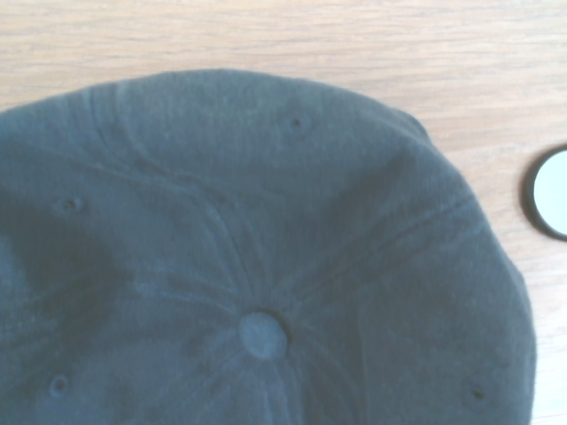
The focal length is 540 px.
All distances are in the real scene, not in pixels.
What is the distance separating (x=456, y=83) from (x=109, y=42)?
12.3 cm

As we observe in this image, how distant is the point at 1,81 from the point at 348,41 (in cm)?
12.1

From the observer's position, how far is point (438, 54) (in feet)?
0.638

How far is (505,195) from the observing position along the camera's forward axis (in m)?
0.192

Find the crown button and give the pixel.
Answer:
(263, 336)

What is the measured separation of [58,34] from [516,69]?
162 millimetres

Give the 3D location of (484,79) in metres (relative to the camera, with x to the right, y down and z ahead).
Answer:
(0.072, -0.046, 0.195)

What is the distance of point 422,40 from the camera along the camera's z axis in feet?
0.638

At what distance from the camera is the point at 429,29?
19.5cm

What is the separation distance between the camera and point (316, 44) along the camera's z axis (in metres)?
0.192

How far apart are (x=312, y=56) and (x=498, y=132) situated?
0.236ft

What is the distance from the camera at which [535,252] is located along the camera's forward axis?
19.2 centimetres

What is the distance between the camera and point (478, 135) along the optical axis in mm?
193

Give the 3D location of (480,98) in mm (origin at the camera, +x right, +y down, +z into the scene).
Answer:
(70, -39, 194)

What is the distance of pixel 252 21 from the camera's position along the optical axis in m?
0.191
